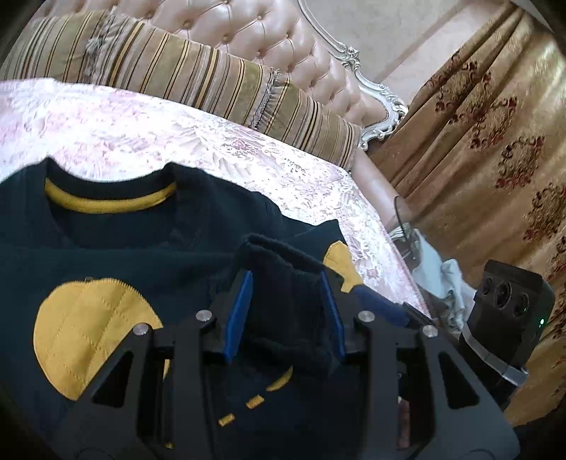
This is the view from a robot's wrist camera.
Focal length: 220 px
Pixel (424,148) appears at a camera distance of 95.8 centimetres.
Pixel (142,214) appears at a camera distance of 14.7 centimetres.
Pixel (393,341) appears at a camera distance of 6.0 centimetres.
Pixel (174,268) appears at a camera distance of 13.2 centimetres.
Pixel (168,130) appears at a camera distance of 22.7 centimetres.
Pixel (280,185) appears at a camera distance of 31.7 centimetres.
